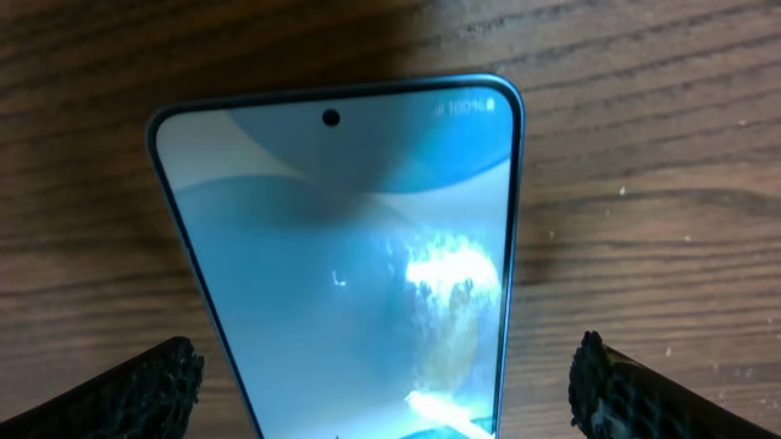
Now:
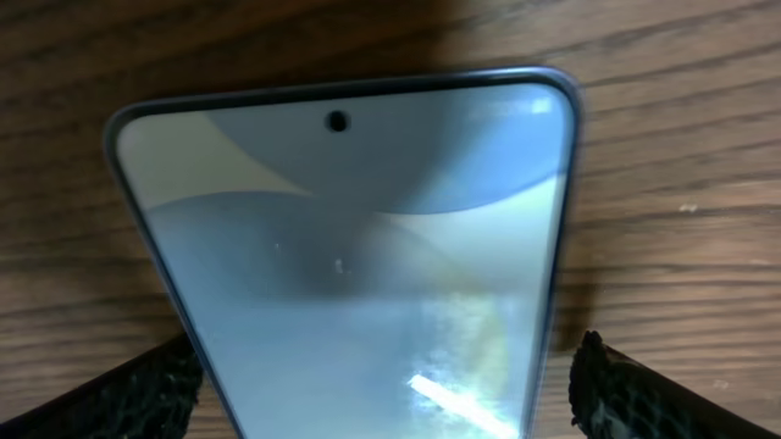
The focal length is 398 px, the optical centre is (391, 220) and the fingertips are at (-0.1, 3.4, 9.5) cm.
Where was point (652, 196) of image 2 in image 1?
[592, 182]
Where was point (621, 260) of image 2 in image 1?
[570, 237]
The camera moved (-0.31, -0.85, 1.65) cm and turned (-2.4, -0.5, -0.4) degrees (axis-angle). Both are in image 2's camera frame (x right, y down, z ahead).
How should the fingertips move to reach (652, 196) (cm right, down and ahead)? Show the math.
Same point in image 1: (592, 182)
Lens distortion: small
With the camera's turn undone = (592, 182) rotated by (2.4, 0.5, 0.4) degrees = (598, 166)
Shift in x = 598 − 652 = -54 px
Pixels from centre = 598 − 391 = 207 px
Depth = (focal length × move right − pixels from centre × move ahead) / shift = (398 × (-0.31) − 207 × 1.65) / (-54) = (-123.38 − 341.55) / (-54) = -464.93 / (-54) = 8.6 cm
Right of the camera = (x − centre x) × depth / focal length = (652 − 391) × 8.6 / 398 = 5.6 cm
Down from the camera = (y − centre y) × depth / focal length = (196 − 220) × 8.6 / 398 = -0.5 cm
From the fingertips = (right, down, depth) − fingertips = (5.6, -0.5, 8.6) − (-0.1, 3.4, 9.5) = (5.7, -3.9, -0.9) cm
Between the fingers? no
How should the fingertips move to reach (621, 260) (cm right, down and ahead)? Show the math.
Same point in image 1: (570, 237)
Lens distortion: small
With the camera's turn undone = (570, 237) rotated by (2.4, 0.5, 0.4) degrees = (574, 222)
Shift in x = 574 − 621 = -47 px
Pixels from centre = 574 − 391 = 183 px
Depth = (focal length × move right − pixels from centre × move ahead) / shift = (398 × (-0.31) − 183 × 1.65) / (-47) = (-123.38 − 301.95) / (-47) = -425.33 / (-47) = 9.0 cm
Right of the camera = (x − centre x) × depth / focal length = (621 − 391) × 9.0 / 398 = 5.2 cm
Down from the camera = (y − centre y) × depth / focal length = (260 − 220) × 9.0 / 398 = 0.9 cm
From the fingertips = (right, down, depth) − fingertips = (5.2, 0.9, 9.0) − (-0.1, 3.4, 9.5) = (5.3, -2.5, -0.5) cm
Between the fingers? no
